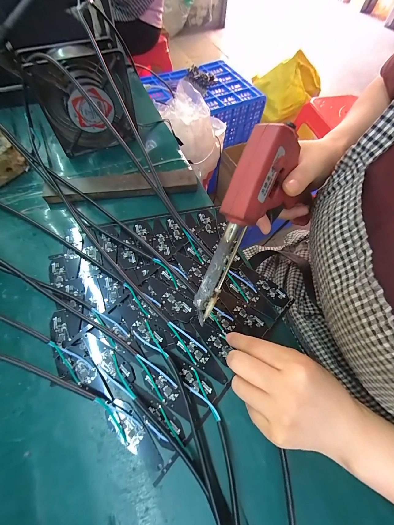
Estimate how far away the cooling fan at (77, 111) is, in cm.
32.8
